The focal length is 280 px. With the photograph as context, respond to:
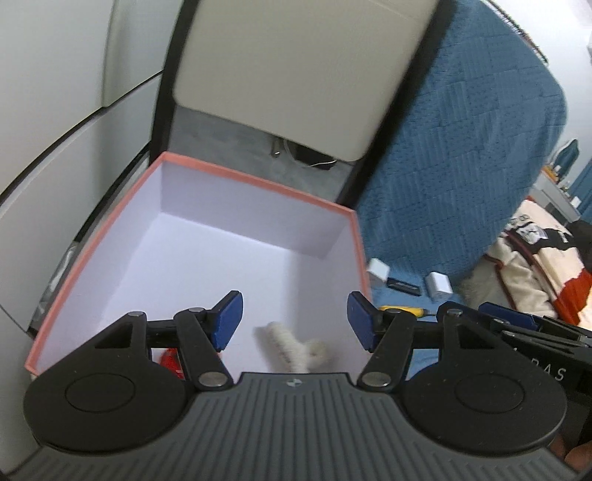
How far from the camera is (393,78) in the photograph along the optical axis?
31.7 cm

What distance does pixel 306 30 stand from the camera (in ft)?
0.951

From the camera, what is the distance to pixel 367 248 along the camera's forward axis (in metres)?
0.499

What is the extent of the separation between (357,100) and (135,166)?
587 mm

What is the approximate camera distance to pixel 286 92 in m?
0.344

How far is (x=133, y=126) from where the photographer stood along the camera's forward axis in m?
0.542

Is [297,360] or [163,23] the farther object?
[163,23]

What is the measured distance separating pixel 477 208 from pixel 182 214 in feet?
1.770

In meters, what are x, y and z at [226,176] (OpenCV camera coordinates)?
(-0.101, -0.080, 0.387)

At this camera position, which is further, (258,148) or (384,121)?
(258,148)

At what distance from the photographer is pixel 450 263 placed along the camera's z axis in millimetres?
539

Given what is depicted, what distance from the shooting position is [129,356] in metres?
0.061

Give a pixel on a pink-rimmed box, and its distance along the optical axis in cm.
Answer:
(259,181), 39.3 cm

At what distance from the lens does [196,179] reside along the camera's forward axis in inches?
15.39

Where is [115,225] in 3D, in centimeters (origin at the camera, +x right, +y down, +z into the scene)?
(-20.6, -0.8, 26.9)

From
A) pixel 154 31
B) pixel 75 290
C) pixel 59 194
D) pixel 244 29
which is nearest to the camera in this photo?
pixel 75 290

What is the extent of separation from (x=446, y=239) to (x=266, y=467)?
55.4cm

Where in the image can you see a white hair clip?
(292,347)

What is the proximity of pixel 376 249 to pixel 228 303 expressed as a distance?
429 millimetres
